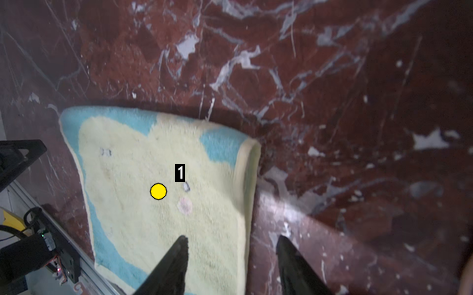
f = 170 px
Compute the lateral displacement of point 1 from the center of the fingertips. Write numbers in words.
Left by seven centimetres.
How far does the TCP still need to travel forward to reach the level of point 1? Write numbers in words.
Seven centimetres.
